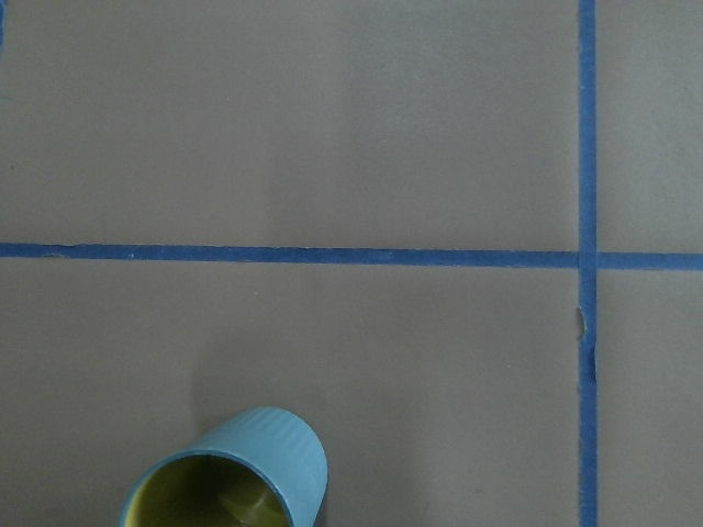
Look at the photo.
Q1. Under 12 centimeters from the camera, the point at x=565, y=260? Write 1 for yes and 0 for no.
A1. 0

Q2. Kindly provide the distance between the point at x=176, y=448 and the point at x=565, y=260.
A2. The straight-line distance between the point at x=176, y=448 and the point at x=565, y=260 is 26.8 centimeters.

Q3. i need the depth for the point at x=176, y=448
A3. The point at x=176, y=448 lies at roughly 32.4 centimeters from the camera.

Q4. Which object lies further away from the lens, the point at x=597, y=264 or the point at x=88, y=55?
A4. For the point at x=597, y=264 versus the point at x=88, y=55, the deeper object is the point at x=88, y=55.

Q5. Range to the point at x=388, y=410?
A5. Measured from the camera, the point at x=388, y=410 is 31.0 centimeters away.

